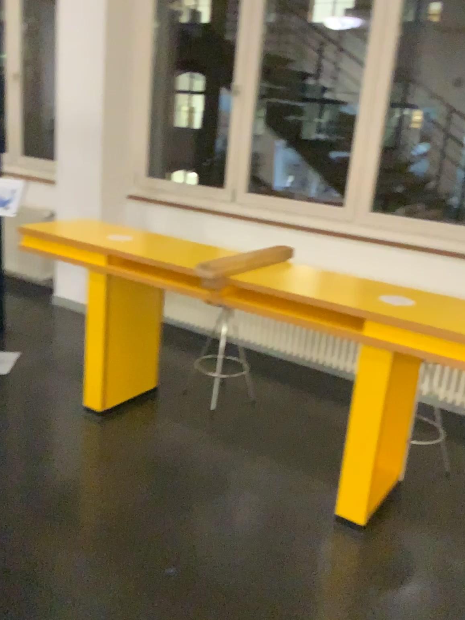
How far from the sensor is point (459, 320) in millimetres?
2266

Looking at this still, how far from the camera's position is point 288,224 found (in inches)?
161

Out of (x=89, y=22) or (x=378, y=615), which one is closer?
(x=378, y=615)

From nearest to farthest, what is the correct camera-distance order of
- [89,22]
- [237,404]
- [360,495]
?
[360,495] < [237,404] < [89,22]

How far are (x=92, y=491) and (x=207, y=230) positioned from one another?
2.32m

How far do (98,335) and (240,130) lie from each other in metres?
1.86

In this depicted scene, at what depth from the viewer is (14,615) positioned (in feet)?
6.25

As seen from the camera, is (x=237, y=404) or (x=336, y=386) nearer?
(x=237, y=404)

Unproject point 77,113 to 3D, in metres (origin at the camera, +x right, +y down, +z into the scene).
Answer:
(-1.10, -1.39, 4.43)

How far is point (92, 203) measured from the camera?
4587 mm

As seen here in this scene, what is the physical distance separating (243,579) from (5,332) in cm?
264

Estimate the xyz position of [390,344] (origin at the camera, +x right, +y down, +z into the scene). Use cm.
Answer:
(56, 12, 225)

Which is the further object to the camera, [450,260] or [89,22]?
[89,22]

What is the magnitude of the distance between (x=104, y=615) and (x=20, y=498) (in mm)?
726

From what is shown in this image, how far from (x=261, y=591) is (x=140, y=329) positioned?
1573mm

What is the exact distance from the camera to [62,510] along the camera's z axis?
2.42 m

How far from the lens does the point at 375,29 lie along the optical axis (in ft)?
11.8

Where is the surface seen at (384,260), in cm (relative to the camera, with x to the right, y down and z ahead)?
(91, -30, 376)

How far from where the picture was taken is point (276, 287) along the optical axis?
258cm

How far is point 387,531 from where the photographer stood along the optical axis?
250 centimetres

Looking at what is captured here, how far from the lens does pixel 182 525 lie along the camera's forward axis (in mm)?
2403

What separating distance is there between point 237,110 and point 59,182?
144 centimetres

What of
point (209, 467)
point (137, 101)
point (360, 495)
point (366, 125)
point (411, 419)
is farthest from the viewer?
point (137, 101)
